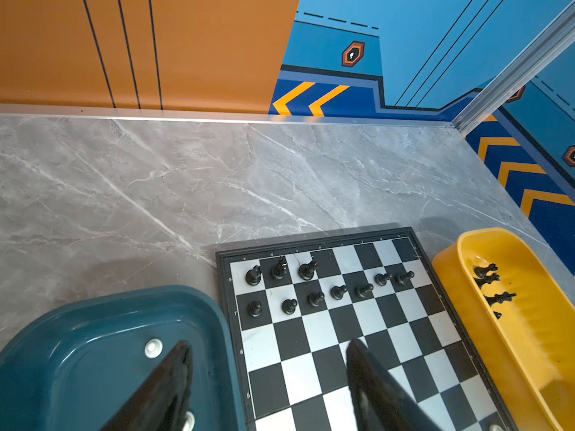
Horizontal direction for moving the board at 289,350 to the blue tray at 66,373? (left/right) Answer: left
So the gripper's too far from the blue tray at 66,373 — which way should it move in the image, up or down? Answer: down
